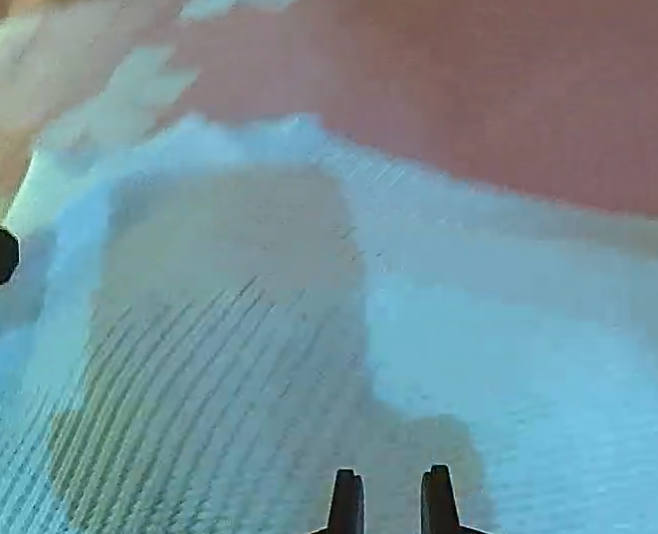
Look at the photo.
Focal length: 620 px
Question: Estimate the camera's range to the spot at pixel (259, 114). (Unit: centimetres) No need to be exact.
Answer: Approx. 35 centimetres.

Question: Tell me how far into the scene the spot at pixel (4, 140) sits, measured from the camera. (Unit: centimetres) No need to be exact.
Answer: Approx. 42 centimetres.

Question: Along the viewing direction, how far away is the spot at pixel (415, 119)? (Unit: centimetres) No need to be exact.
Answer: Approx. 31 centimetres.

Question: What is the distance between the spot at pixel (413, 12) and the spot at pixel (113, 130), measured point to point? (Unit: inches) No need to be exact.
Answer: Approx. 8 inches.

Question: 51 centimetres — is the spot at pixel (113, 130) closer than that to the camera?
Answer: Yes.

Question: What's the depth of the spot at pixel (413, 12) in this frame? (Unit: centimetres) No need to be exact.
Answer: Approx. 37 centimetres.

